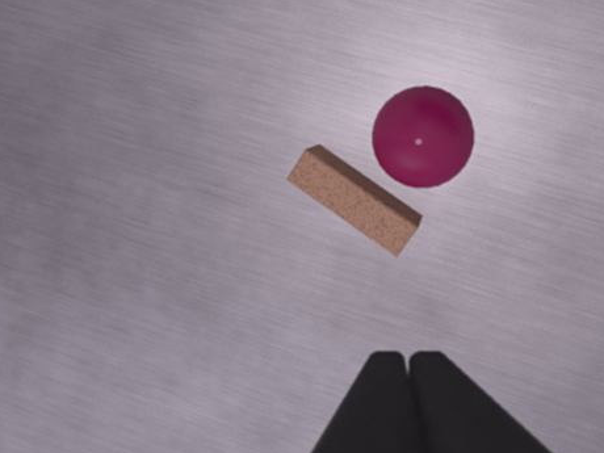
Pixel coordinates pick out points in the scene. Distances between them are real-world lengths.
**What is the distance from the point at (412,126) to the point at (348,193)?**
41 mm

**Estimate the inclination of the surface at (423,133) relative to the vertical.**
80°

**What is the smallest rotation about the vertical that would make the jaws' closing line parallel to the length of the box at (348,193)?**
33°

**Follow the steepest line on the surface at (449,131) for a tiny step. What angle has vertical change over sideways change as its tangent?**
35°

